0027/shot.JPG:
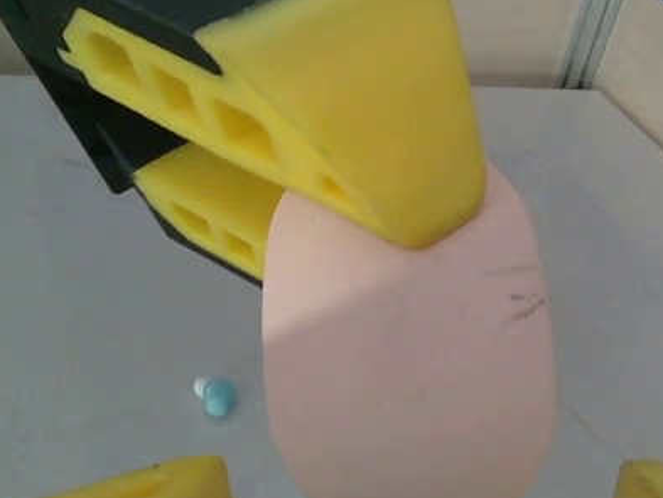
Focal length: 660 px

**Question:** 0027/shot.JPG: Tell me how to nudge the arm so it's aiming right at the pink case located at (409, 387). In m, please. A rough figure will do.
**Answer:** Left by 0.00 meters, up by 0.02 meters.

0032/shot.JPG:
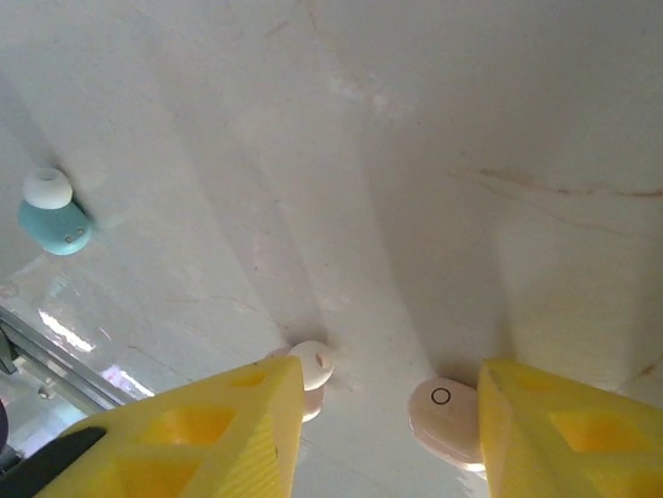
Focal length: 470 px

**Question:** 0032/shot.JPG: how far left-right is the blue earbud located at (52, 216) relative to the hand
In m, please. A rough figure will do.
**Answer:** Left by 0.10 meters.

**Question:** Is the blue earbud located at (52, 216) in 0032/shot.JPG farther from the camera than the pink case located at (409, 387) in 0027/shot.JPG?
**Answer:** Yes.

